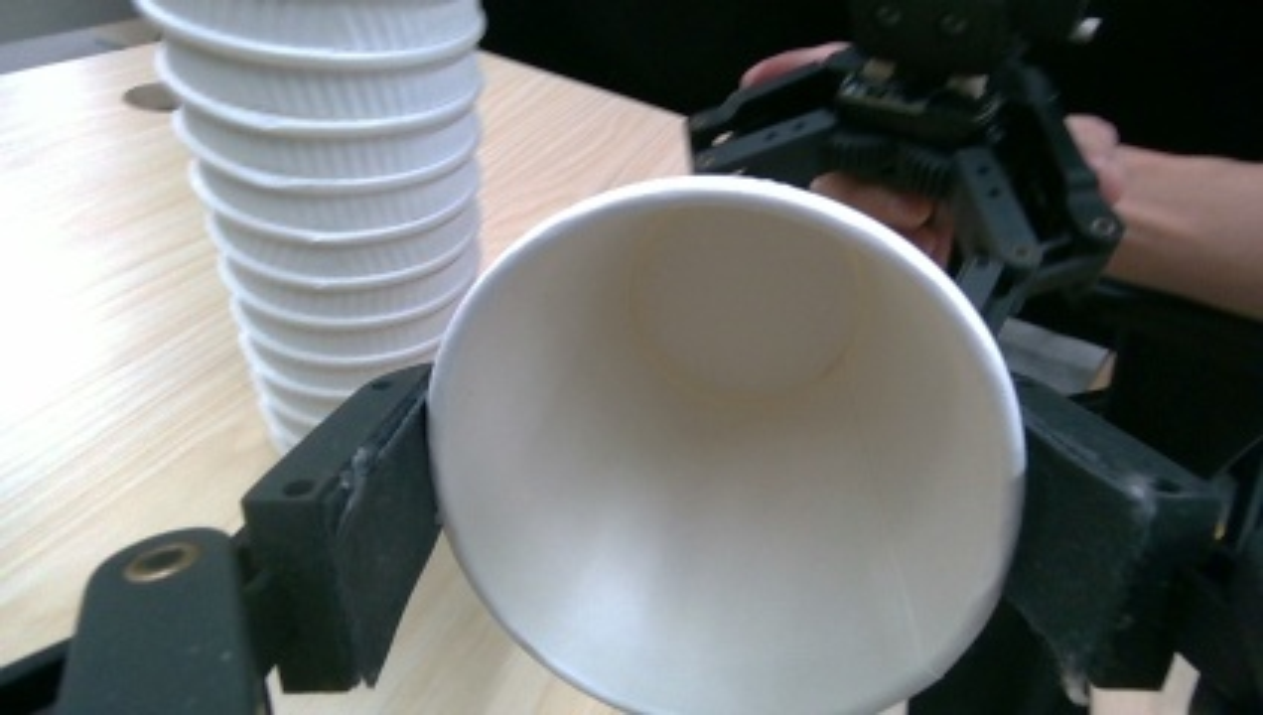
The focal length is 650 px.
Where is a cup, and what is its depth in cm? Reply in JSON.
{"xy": [725, 424], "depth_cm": 13.2}
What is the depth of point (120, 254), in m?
0.306
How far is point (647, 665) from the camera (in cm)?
9.2
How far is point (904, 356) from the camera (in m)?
0.093
